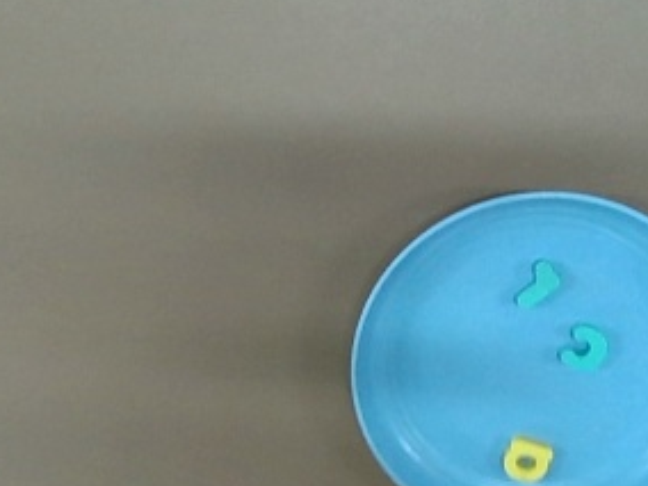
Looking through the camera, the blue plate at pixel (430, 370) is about 18.8 inches away.
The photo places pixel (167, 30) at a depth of 17.9 inches.
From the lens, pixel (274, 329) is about 19.2 inches away.
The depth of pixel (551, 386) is 18.6 inches.
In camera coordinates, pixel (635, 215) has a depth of 16.6 inches.
